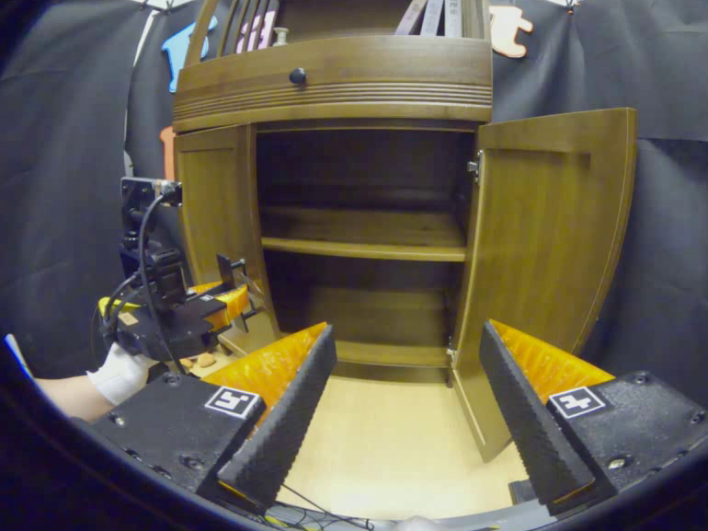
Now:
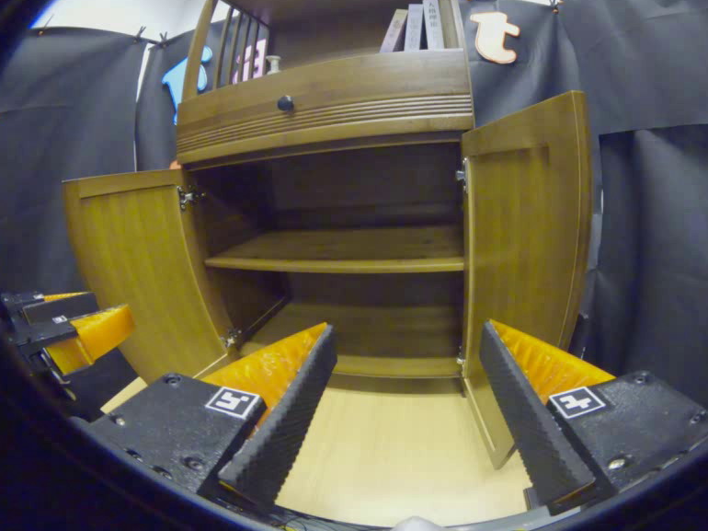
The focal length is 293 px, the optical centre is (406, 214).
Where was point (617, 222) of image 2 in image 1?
hidden
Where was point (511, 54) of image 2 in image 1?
[521, 49]
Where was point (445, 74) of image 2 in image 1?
[469, 63]
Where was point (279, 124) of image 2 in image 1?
[288, 97]
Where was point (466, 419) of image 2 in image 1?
[453, 410]
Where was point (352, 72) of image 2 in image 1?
[370, 51]
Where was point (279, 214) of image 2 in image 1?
[272, 191]
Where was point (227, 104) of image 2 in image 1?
[233, 73]
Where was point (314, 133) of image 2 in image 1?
[325, 110]
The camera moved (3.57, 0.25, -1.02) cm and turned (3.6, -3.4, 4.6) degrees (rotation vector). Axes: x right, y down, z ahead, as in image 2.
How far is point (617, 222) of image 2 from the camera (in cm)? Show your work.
Same point in image 1: hidden, so can't triangulate
Depth by eye ≈ 86.7 cm
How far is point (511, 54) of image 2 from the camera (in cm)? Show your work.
Same point in image 1: (521, 49)
Lens distortion: too large to triangulate
Depth by eye ≈ 94.0 cm
